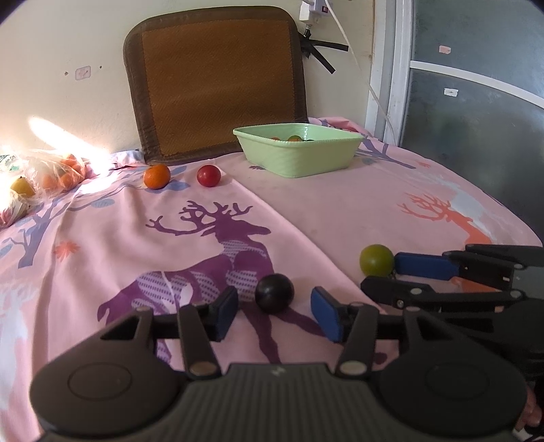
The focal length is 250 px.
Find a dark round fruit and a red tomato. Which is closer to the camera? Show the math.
Dark round fruit: at (274, 298), depth ≈ 14.9 cm
Red tomato: at (208, 175), depth ≈ 29.8 cm
Depths: 14.9 < 29.8
Answer: dark round fruit
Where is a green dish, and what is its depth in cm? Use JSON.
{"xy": [299, 153], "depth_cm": 30.8}
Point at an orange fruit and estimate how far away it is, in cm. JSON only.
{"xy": [156, 176], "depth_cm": 29.7}
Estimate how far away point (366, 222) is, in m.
0.25
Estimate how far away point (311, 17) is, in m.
0.42
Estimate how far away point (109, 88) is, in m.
0.35
